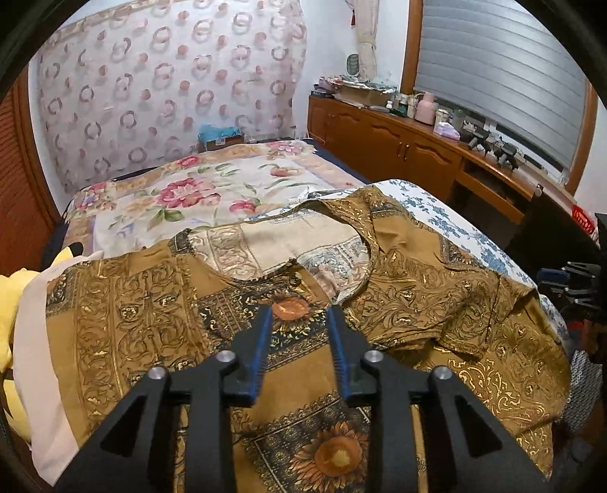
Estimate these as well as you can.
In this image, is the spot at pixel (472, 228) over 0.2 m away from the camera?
yep
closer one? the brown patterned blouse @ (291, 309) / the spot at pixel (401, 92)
the brown patterned blouse @ (291, 309)
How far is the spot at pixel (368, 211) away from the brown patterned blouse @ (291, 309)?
approximately 0.19 m
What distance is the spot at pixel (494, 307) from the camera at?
approximately 0.19 m
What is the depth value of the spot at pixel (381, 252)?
approximately 0.26 m
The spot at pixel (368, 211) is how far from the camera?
approximately 0.31 m
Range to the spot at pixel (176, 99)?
approximately 1.31 m
